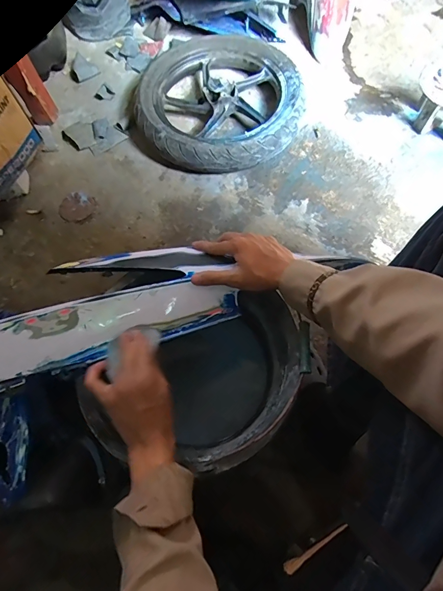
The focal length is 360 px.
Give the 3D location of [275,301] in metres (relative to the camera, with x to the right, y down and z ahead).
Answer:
(0.084, 0.010, 0.563)

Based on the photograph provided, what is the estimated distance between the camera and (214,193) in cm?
96.8

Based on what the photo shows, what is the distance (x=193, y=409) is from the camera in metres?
0.782

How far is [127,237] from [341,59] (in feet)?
2.949

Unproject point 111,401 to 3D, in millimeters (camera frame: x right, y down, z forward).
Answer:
(-132, 127, 433)

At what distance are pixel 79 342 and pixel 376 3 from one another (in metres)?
1.516

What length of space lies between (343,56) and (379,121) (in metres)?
0.298

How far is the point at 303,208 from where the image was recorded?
933mm

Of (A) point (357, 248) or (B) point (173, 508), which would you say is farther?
(A) point (357, 248)

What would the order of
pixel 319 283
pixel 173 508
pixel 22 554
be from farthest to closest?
pixel 22 554
pixel 319 283
pixel 173 508

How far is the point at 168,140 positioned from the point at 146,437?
2.557 ft

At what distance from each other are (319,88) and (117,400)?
1098 millimetres

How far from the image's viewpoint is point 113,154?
3.477ft

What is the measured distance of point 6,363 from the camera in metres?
0.515

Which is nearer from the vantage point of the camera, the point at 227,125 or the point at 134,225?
the point at 134,225

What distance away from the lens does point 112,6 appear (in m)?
1.252

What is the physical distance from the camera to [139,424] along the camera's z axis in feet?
1.430

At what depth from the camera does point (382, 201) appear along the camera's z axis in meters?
0.935

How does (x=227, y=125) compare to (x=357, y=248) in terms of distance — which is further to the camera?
(x=227, y=125)

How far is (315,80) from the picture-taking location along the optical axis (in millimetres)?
1127

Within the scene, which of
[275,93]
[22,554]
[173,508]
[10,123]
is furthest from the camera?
[275,93]

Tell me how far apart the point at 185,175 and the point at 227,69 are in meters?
0.420

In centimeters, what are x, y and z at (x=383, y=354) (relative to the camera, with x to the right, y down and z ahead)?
(17.0, 6.3, 38.0)
